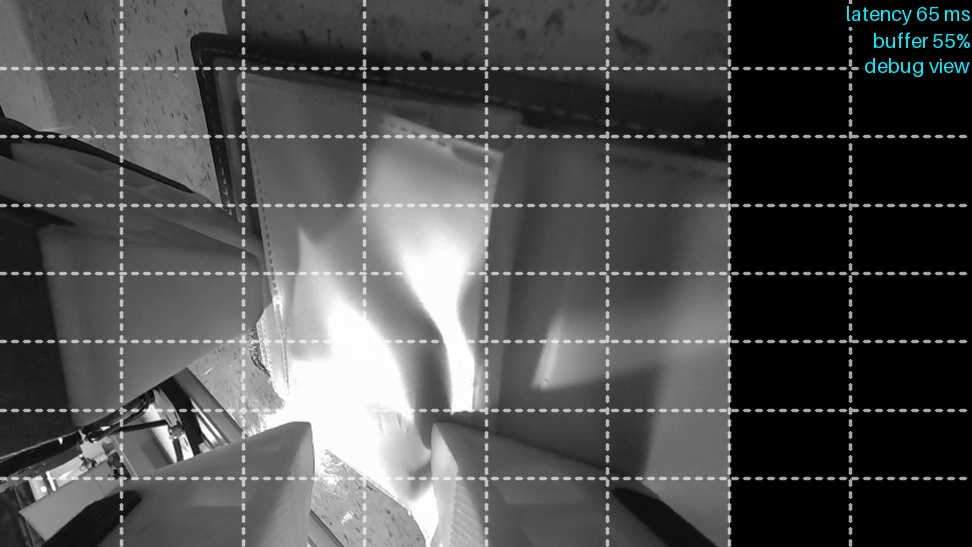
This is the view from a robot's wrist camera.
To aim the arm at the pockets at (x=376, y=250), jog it 0 mm to the right and 41 mm up.
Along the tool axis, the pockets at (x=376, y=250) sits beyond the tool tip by 6 mm.
